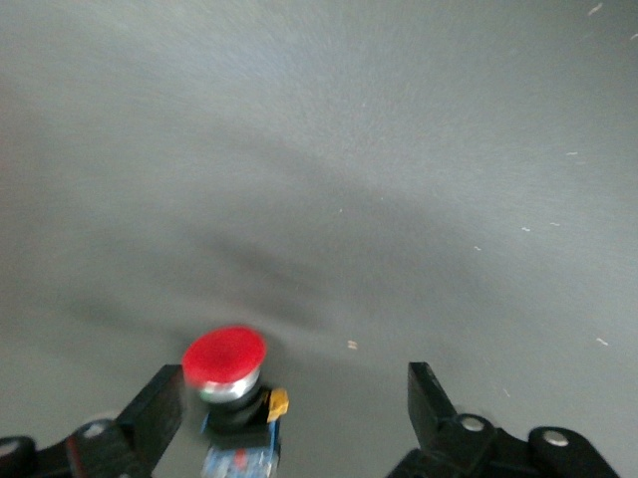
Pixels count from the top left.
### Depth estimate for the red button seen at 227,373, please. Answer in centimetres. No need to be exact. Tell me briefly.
From where the picture was taken, the red button seen at 227,373 is about 17cm away.

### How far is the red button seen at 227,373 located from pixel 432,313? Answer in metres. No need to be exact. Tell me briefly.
The Euclidean distance from the red button seen at 227,373 to pixel 432,313 measures 0.11m.

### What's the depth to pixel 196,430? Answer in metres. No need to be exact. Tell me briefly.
Seen from the camera, pixel 196,430 lies at a depth of 0.22m.

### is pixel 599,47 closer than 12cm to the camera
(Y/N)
N

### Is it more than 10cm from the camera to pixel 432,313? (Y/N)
Y

